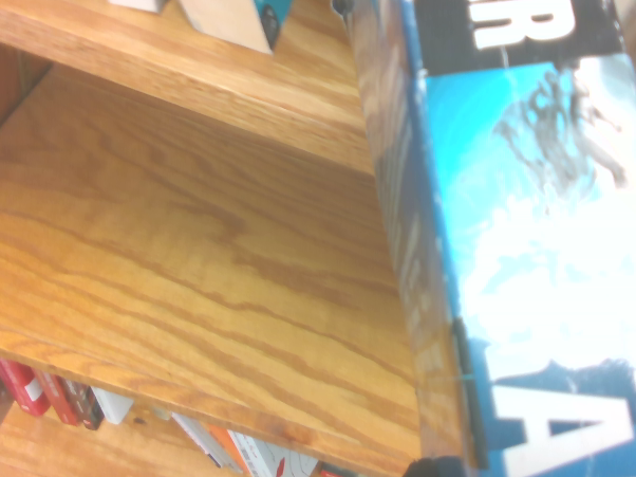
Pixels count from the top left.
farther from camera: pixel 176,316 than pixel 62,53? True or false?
true
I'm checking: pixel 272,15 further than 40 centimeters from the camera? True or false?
false
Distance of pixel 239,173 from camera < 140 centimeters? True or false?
true
